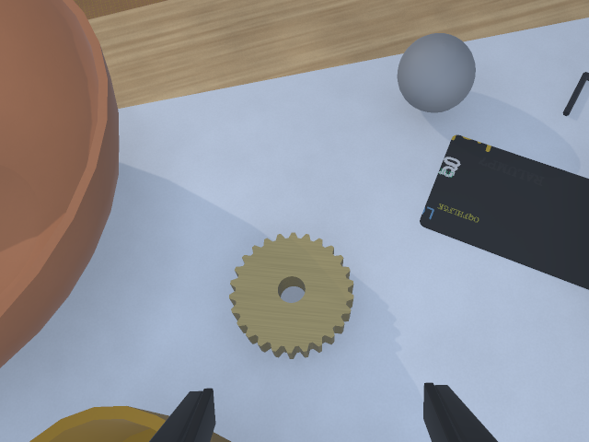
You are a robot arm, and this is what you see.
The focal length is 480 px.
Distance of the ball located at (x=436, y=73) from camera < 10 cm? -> no
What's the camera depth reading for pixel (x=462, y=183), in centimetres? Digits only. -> 22.1
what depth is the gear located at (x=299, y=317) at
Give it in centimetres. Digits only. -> 18.6
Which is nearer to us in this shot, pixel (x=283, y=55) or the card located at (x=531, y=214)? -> card located at (x=531, y=214)
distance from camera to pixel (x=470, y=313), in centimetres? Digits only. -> 19.5
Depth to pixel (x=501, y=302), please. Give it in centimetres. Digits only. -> 19.6
